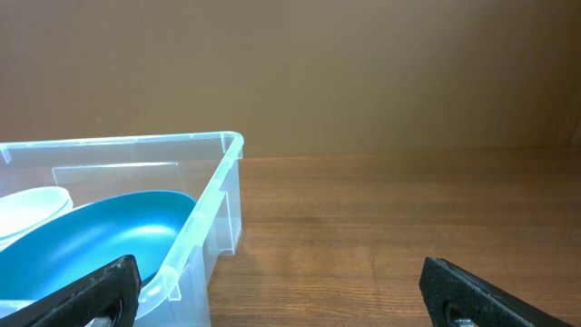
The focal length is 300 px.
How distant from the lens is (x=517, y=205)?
0.427 meters

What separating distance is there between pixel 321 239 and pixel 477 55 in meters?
0.443

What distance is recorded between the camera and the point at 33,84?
0.594 metres

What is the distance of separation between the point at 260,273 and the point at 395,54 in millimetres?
442

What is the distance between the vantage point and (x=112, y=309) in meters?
0.080

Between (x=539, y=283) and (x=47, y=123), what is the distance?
87.5 centimetres

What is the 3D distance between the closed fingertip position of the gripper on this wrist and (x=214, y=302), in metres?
0.256

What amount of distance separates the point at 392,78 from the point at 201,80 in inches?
14.48

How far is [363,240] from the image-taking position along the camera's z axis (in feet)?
1.258

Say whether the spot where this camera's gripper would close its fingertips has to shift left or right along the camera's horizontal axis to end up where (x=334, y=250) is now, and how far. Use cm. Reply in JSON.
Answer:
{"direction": "right", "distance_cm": 5.9}

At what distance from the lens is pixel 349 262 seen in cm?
35.0

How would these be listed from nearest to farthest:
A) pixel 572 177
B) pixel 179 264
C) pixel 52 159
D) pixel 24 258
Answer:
pixel 179 264 → pixel 24 258 → pixel 52 159 → pixel 572 177

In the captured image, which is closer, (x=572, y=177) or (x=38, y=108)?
(x=572, y=177)

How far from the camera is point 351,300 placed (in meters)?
0.302

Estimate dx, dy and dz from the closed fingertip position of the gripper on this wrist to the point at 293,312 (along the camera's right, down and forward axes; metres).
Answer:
(0.006, 0.115, 0.200)

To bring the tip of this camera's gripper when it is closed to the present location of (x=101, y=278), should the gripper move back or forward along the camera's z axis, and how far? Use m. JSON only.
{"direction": "back", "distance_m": 0.020}

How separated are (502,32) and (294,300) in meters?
0.562

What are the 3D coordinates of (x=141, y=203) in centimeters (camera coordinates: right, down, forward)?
(-19.0, 5.4, 37.9)

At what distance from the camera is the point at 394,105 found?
22.78 inches

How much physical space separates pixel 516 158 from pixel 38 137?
99.8cm

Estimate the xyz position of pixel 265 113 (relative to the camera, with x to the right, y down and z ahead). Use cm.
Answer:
(-4.5, -9.8, 59.9)

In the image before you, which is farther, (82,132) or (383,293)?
(82,132)

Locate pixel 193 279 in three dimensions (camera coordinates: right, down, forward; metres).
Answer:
(-0.074, 0.092, 0.232)

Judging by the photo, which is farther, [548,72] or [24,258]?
[548,72]

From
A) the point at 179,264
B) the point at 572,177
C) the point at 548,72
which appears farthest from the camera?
the point at 548,72

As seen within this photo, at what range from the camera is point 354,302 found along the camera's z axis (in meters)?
0.299

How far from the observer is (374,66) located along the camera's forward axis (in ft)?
1.795
